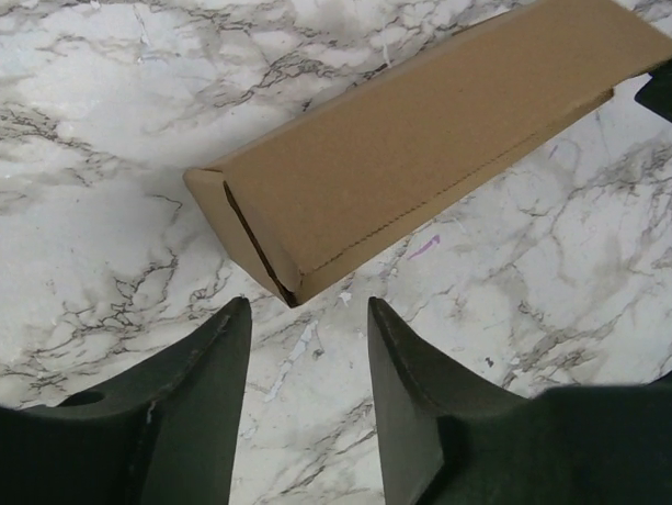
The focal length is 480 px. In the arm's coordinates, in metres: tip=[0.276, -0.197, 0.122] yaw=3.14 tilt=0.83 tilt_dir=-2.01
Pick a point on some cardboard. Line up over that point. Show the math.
Cardboard: at (321, 192)
Where the gripper would land: (232, 259)
Offset right in the image ~ 0.003 m
Offset up in the image ~ 0.036 m
Image right, in the arm's axes = (cos(yaw), sin(yaw)) = (cos(3.14), sin(3.14)) = (-1.000, 0.002)
Image up, in the arm's axes = (-sin(yaw), cos(yaw)) = (-0.002, -1.000)
Move = offset right * image right + offset up * image up = 0.003 * (-1.000, 0.002) + 0.036 * (-0.002, -1.000) = (-0.003, -0.036) m
New position = tip + move = (0.276, -0.197) + (-0.003, -0.036) = (0.273, -0.233) m
Distance to move = sqrt((-0.003)**2 + (-0.036)**2) = 0.036 m
Lined up to begin with (within 0.02 m)? 0.036 >= 0.02, so no
